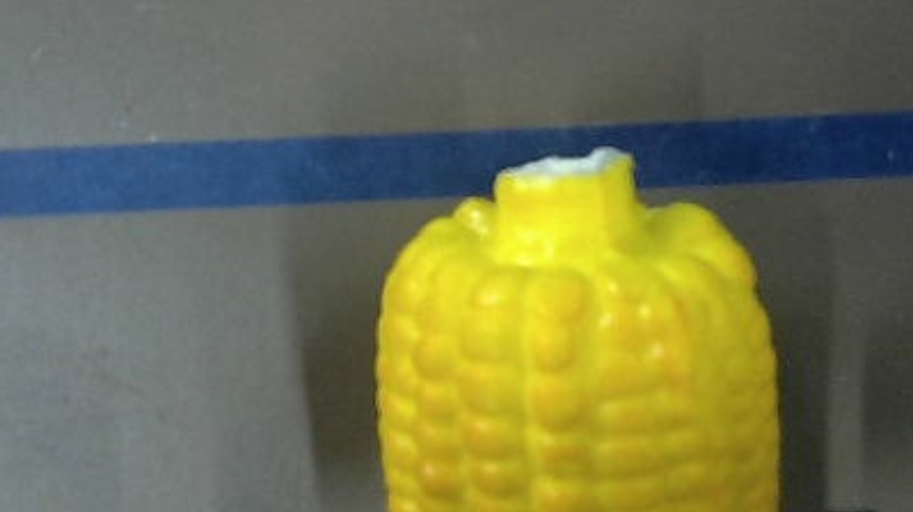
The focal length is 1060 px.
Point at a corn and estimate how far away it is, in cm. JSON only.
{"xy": [577, 417], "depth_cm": 11.9}
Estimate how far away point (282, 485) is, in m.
0.166
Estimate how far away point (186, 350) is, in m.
0.161
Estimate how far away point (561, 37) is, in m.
0.154
